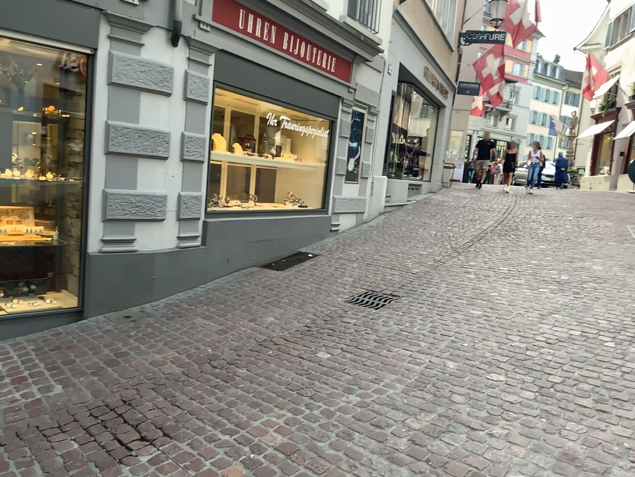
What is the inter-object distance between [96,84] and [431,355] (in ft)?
10.8

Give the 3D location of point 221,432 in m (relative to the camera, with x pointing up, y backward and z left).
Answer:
(-0.97, -2.67, 0.46)

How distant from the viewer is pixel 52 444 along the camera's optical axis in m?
2.60

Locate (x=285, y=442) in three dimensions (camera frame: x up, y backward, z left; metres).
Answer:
(-0.98, -2.55, 0.13)

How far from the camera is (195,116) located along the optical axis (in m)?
4.98

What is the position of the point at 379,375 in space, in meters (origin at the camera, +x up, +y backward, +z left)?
(-0.86, -3.32, -0.42)

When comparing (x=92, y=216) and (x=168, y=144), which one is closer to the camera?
(x=92, y=216)

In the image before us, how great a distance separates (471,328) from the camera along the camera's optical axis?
4277mm

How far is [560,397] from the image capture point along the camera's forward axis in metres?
3.01

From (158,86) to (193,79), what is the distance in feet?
1.52

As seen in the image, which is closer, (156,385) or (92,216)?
(156,385)

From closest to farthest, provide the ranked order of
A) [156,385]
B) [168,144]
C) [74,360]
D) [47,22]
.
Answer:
[156,385], [74,360], [47,22], [168,144]

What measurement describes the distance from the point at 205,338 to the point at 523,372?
7.31 ft

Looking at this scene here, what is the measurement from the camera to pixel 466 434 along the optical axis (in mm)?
2598

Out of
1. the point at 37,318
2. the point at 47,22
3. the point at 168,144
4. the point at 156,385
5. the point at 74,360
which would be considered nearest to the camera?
the point at 156,385

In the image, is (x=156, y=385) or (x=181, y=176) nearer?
(x=156, y=385)

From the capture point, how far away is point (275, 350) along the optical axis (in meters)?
3.74

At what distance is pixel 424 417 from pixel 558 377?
1.08 metres

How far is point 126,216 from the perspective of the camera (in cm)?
449

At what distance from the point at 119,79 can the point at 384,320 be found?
2.92 meters

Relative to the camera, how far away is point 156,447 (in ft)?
8.39

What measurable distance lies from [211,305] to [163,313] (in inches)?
16.3

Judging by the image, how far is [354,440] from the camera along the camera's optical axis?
2.56m
